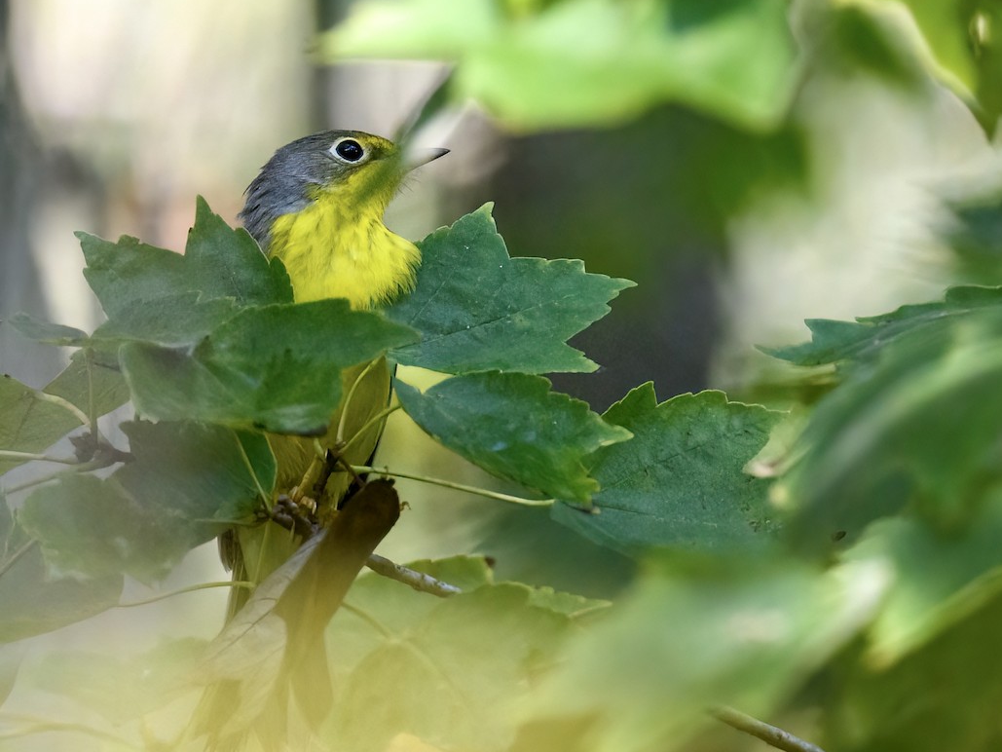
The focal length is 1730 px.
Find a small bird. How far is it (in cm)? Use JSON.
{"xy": [346, 265], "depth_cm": 37.7}
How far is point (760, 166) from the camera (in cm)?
51.1
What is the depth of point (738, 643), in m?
0.21
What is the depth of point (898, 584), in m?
0.21
